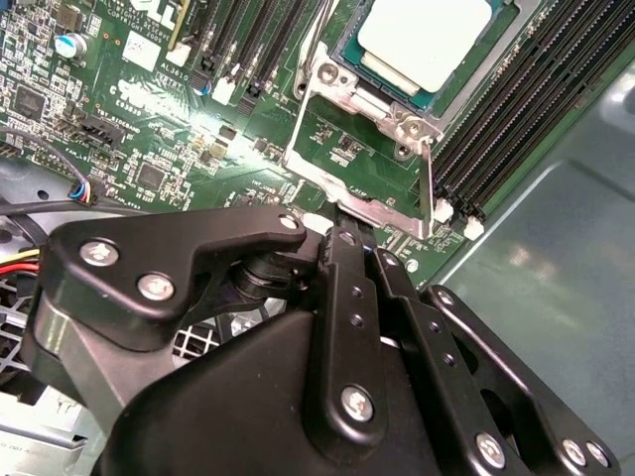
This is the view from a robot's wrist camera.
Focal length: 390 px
Question: I wonder if the cpu cover at (316, 98) is further away from the camera than pixel (440, 371). (yes/no)
Answer: yes

Question: What's the distance from my viewpoint to pixel (44, 107)?
Answer: 174 mm

Question: How far from the camera would you say pixel (343, 251) is?
Answer: 120 mm

Question: Checking: how far is pixel (440, 371) from the cpu cover at (316, 98)?
Answer: 135 mm

